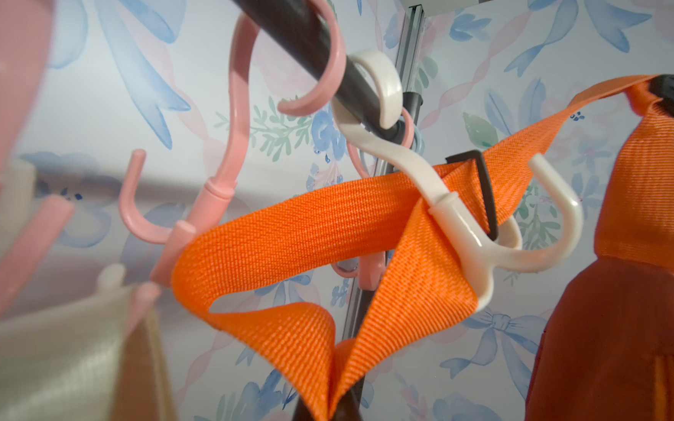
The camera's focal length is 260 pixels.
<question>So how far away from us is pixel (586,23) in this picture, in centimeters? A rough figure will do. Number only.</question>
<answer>45</answer>
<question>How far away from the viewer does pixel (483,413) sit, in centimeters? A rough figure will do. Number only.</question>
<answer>49</answer>
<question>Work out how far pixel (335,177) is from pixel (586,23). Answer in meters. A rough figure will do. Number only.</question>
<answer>0.47</answer>
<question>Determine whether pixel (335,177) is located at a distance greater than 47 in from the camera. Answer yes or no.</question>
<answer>No.</answer>
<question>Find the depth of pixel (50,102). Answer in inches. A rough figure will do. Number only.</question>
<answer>7</answer>
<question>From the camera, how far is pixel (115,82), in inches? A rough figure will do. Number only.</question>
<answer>8</answer>
